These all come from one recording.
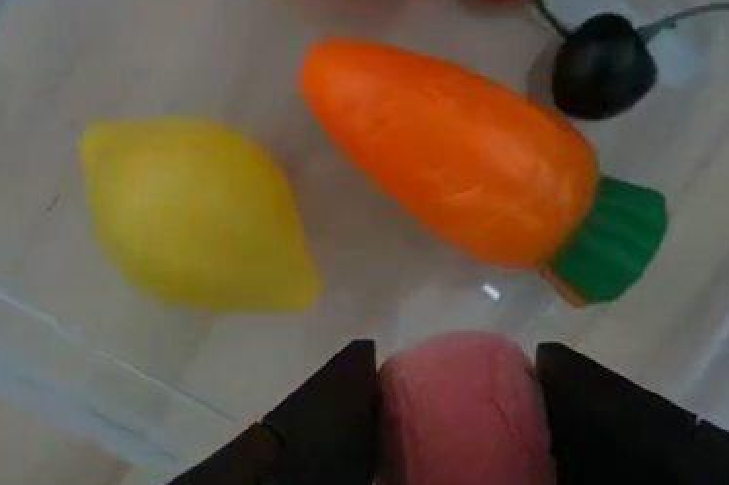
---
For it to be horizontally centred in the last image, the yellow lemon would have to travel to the right.
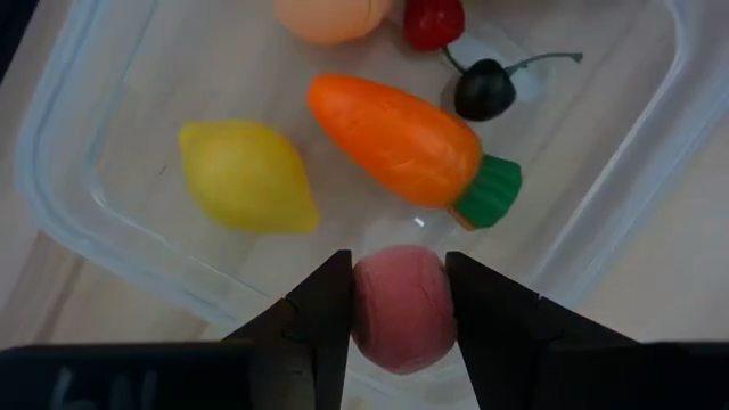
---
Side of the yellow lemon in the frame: left.
